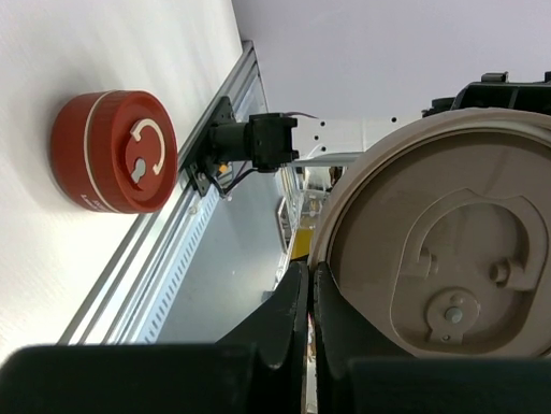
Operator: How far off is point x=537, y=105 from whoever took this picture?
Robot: 177 millimetres
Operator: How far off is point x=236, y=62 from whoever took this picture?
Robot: 822 millimetres
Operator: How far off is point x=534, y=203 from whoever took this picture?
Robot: 133 millimetres
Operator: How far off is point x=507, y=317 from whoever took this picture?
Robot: 149 millimetres
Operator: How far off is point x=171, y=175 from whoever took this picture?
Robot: 456 millimetres
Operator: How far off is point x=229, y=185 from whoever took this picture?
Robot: 729 millimetres
